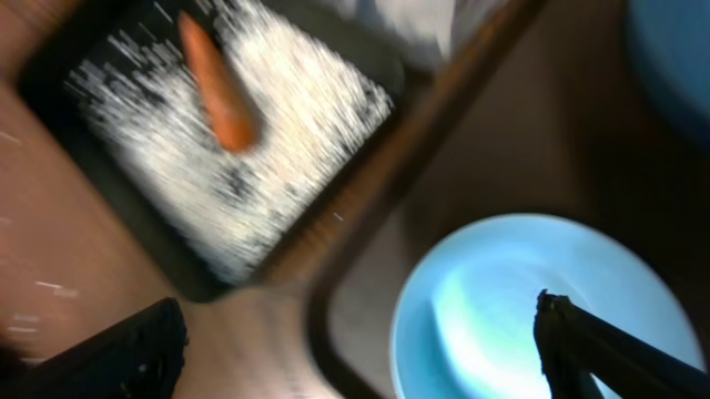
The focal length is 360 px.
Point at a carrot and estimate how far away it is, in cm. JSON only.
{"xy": [227, 111], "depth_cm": 24.3}
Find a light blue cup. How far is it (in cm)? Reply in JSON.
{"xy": [462, 344], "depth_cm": 19.6}
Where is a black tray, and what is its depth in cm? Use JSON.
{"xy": [102, 16], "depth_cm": 30.1}
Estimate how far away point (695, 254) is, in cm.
18.7
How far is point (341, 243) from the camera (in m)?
0.23
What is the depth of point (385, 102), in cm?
24.5
